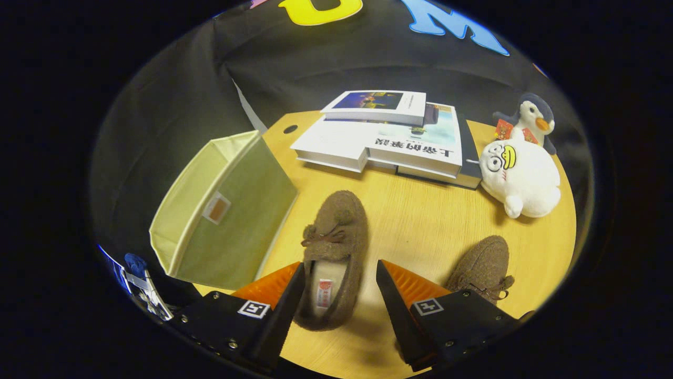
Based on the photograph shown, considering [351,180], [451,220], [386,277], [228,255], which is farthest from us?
[351,180]

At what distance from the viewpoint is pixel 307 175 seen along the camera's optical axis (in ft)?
1.26

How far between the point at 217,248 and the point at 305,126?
1.709 feet

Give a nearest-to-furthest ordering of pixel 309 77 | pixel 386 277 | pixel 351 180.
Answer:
pixel 386 277, pixel 351 180, pixel 309 77

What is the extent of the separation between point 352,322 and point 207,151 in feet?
1.50

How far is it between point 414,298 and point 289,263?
23.3 cm

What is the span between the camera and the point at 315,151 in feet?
1.00

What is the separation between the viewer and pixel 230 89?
608 millimetres

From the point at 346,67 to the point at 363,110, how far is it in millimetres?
319

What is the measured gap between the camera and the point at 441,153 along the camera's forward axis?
23.5cm

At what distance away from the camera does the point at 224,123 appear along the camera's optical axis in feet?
2.26

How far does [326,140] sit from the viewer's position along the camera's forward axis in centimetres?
31.9

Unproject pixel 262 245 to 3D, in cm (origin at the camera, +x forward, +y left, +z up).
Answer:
(26.4, 13.9, -9.6)

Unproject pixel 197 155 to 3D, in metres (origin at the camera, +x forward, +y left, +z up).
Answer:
(0.263, 0.310, 0.100)

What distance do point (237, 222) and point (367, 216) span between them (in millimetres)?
205

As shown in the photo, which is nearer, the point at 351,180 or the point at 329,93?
the point at 351,180

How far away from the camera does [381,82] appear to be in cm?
43.8

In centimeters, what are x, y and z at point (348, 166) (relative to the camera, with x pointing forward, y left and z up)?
(29.6, -1.1, 6.0)

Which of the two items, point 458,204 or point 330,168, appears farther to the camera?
point 330,168

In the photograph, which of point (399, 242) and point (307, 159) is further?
point (307, 159)

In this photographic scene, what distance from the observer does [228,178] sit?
0.615ft

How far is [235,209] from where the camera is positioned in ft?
0.67

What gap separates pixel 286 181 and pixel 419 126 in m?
0.28
